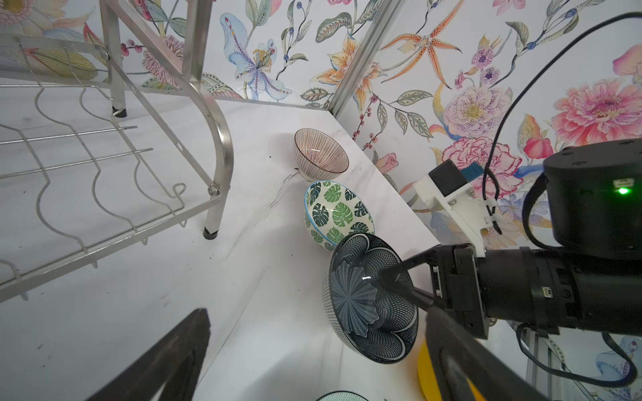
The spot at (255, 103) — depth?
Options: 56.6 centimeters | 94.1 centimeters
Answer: 56.6 centimeters
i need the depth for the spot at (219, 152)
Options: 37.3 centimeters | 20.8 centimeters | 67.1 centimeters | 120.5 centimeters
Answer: 20.8 centimeters
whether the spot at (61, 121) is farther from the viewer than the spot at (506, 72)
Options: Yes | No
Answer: No
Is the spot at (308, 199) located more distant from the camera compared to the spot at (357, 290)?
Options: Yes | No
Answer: Yes
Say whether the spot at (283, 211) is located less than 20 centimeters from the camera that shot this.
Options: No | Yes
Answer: No
